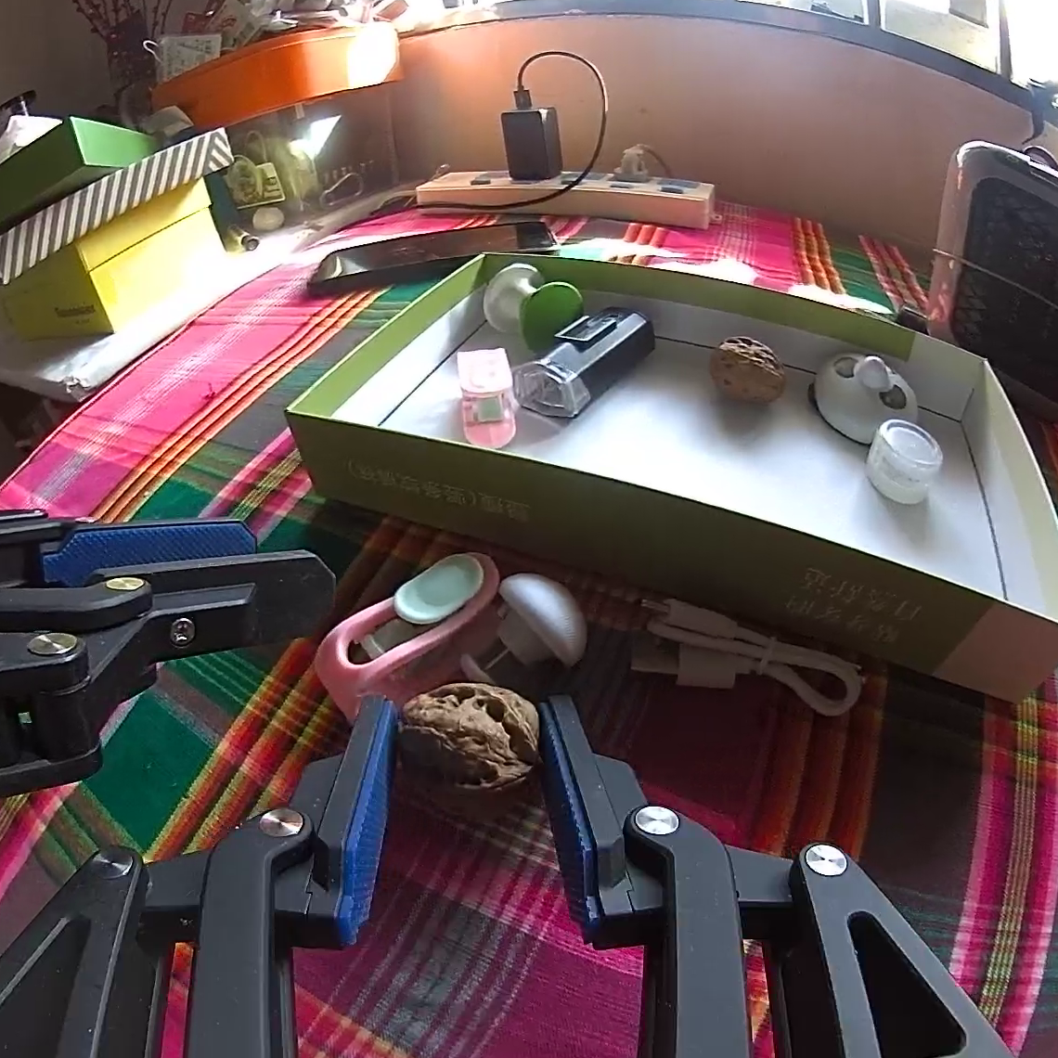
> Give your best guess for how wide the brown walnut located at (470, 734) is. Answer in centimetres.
~2.7 centimetres.
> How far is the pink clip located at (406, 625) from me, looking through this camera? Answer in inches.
~5.3 inches.
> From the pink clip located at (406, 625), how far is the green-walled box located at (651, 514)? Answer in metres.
~0.063 metres.
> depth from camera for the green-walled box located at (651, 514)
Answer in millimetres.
~126 millimetres.
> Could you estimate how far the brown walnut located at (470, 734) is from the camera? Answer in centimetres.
~10.3 centimetres.
